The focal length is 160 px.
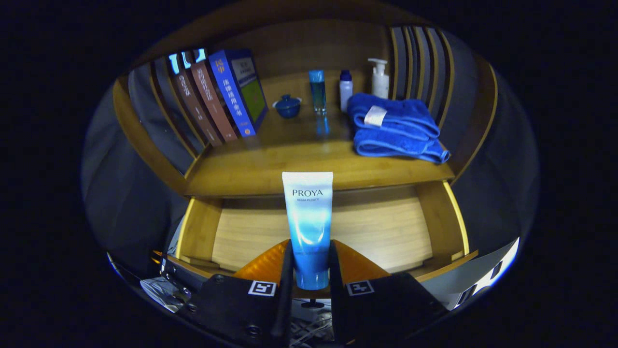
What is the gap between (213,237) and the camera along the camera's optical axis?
0.296 metres

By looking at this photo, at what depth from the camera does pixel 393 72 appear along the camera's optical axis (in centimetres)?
30.3

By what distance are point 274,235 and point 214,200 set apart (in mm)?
174

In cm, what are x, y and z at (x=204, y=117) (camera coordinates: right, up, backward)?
(-24.5, 16.3, -26.9)

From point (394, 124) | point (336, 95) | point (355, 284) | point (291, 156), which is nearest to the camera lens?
point (355, 284)

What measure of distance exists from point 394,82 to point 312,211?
47.6 centimetres

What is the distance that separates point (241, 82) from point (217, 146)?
0.193 m

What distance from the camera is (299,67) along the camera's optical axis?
0.327 meters

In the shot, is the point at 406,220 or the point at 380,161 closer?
the point at 380,161

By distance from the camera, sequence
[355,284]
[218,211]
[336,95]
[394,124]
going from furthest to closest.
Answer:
1. [336,95]
2. [218,211]
3. [394,124]
4. [355,284]

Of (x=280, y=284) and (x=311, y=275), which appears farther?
(x=311, y=275)

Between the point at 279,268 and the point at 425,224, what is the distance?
1.058 ft

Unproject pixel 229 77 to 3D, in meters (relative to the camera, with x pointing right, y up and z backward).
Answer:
(-0.163, 0.232, -0.212)

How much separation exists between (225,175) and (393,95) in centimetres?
50.7

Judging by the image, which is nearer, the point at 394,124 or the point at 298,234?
the point at 298,234

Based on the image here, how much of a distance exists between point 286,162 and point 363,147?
0.136 m

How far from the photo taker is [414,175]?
21.7cm

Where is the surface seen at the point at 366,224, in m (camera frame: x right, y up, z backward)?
(0.109, -0.103, -0.294)

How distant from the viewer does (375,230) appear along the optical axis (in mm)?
283

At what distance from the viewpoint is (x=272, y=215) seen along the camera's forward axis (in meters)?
0.329

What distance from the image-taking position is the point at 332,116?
364 mm

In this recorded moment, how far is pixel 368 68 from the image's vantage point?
31.7 cm

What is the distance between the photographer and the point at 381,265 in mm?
236
